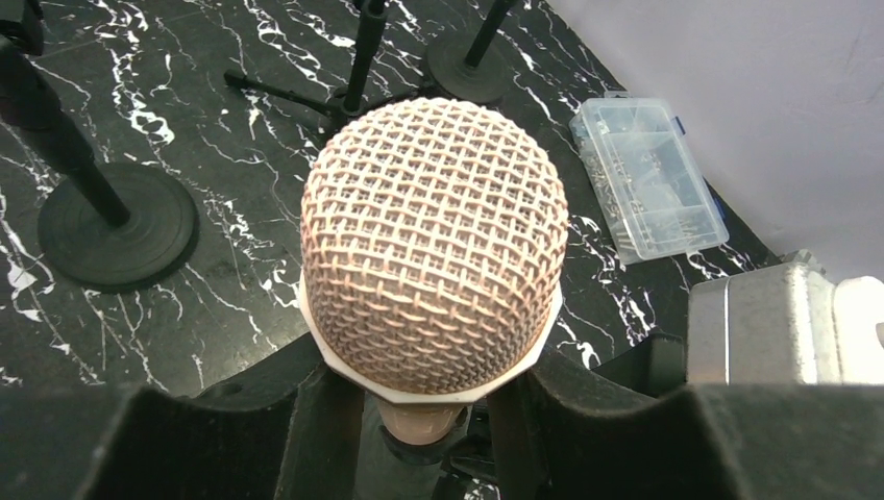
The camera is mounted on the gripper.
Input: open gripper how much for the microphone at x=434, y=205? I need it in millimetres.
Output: 56 millimetres
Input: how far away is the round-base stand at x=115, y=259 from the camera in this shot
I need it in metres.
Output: 0.34 metres
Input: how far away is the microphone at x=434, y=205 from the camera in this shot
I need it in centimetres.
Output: 7 centimetres
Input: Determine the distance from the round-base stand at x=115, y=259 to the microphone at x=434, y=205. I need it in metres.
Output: 0.36 metres
